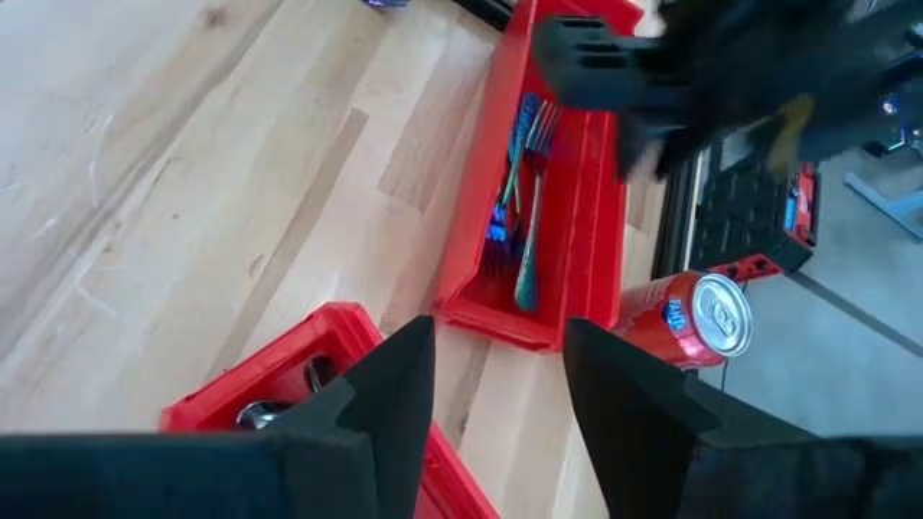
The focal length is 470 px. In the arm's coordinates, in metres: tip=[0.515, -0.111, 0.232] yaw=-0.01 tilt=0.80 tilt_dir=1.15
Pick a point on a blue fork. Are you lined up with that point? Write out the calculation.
Blue fork: at (540, 139)
Where the gripper would land, going straight down: (344, 397)
Gap right in the picture ≈ 0.159 m
Gap up in the picture ≈ 0.238 m
Picture right, in the arm's axes = (cos(yaw), sin(yaw)) = (cos(-0.01), sin(-0.01)) = (1.000, -0.010)
Picture up, in the arm's axes = (-sin(yaw), cos(yaw)) = (0.010, 1.000)
Move = gap right * picture right + gap up * picture up = 0.159 * (1.000, -0.010) + 0.238 * (0.010, 1.000) = (0.161, 0.236) m
New position = tip + move = (0.515, -0.111) + (0.161, 0.236) = (0.676, 0.125) m
Length of the move = sqrt(0.161^2 + 0.236^2) = 0.286 m
Lined up (within 0.02 m)? 0.286 >= 0.02, so no
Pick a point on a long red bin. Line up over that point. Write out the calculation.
Long red bin: at (581, 228)
Where the gripper would land, going straight down: (344, 397)
Gap right in the picture ≈ 0.160 m
Gap up in the picture ≈ 0.126 m
Picture right, in the arm's axes = (cos(yaw), sin(yaw)) = (cos(-0.01), sin(-0.01)) = (1.000, -0.010)
Picture up, in the arm's axes = (-sin(yaw), cos(yaw)) = (0.010, 1.000)
Move = gap right * picture right + gap up * picture up = 0.160 * (1.000, -0.010) + 0.126 * (0.010, 1.000) = (0.161, 0.124) m
New position = tip + move = (0.515, -0.111) + (0.161, 0.124) = (0.676, 0.013) m
Length of the move = sqrt(0.161^2 + 0.124^2) = 0.203 m
Lined up to begin with (within 0.02 m)? 0.203 >= 0.02, so no
